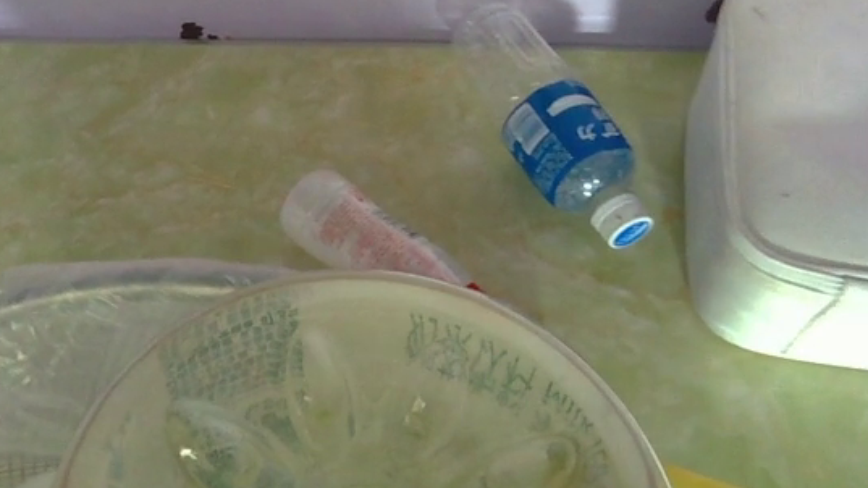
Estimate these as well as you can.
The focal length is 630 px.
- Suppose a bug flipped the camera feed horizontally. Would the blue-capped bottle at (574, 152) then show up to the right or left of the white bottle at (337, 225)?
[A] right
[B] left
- [B] left
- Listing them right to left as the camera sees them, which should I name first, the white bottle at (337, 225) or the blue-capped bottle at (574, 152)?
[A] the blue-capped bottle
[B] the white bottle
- [A] the blue-capped bottle
